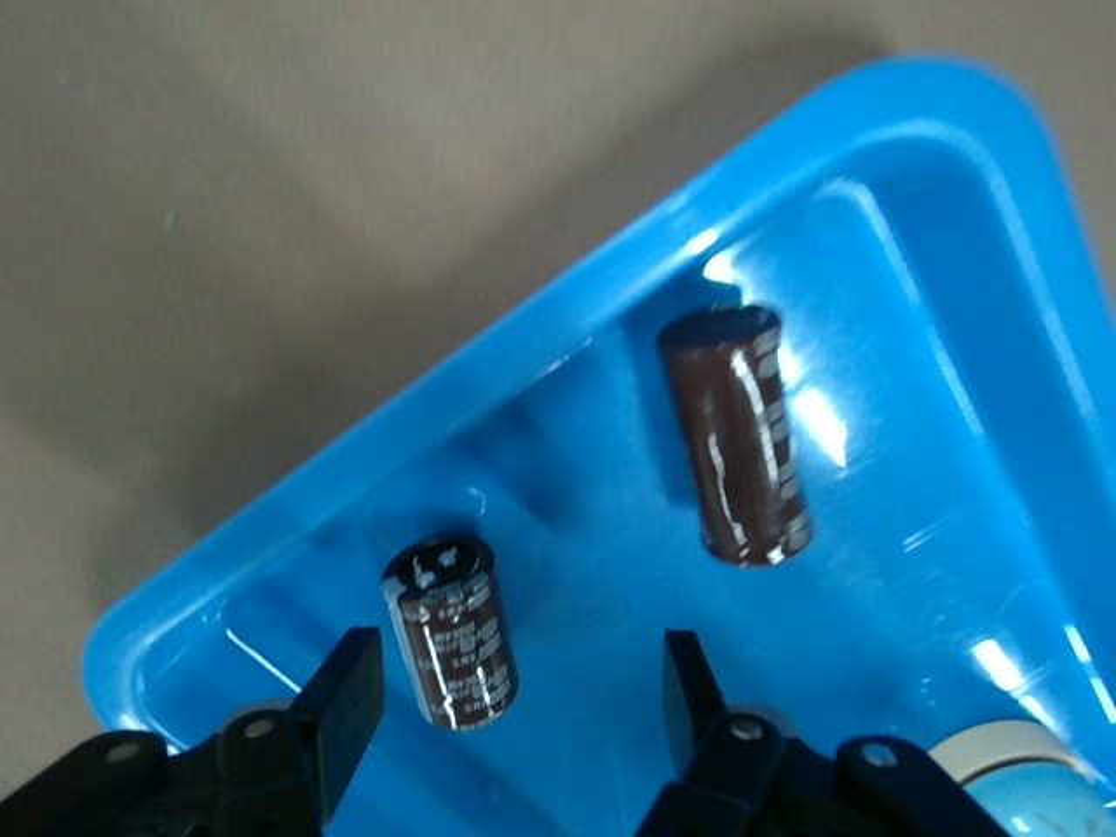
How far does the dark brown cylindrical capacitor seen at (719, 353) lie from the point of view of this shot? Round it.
Approximately 15 centimetres.
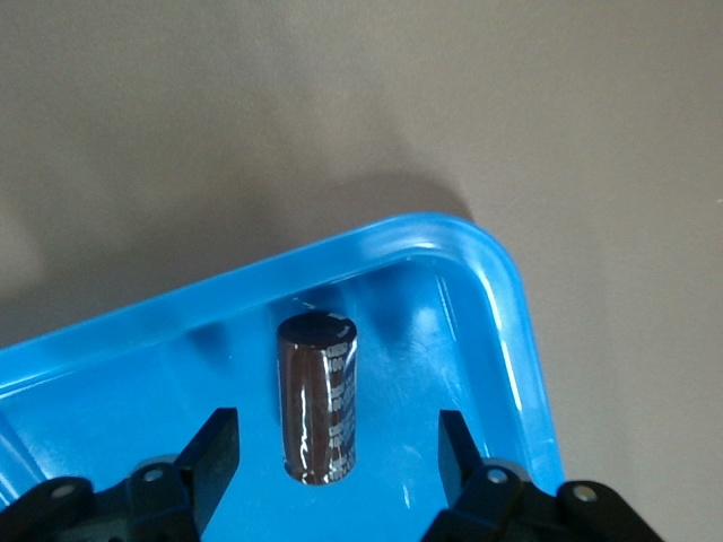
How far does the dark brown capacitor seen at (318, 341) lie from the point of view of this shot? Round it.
Approximately 15 centimetres.
